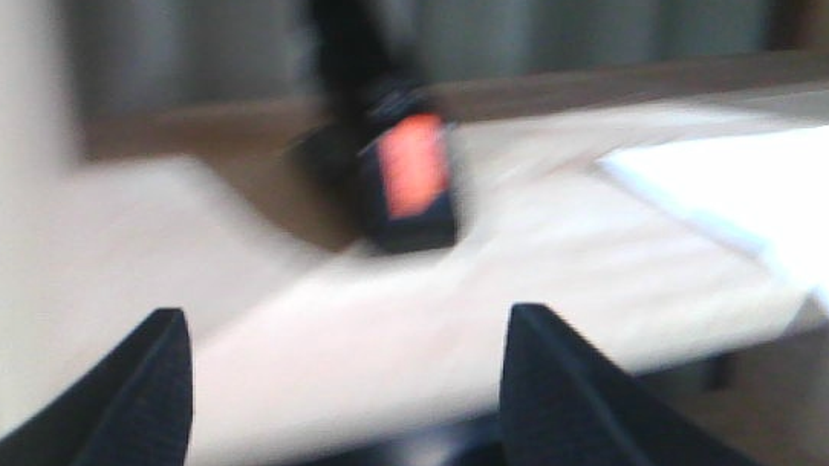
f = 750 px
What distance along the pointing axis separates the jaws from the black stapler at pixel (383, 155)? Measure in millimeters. 163 mm
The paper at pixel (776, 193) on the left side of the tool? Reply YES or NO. NO
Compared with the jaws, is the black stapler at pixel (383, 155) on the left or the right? right
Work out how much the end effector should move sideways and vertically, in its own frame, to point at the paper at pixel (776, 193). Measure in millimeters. right 206 mm, down 69 mm
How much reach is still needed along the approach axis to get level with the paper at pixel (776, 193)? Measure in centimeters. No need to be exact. 22 cm
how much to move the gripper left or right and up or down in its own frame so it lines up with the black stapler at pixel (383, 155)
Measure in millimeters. right 16 mm, down 27 mm
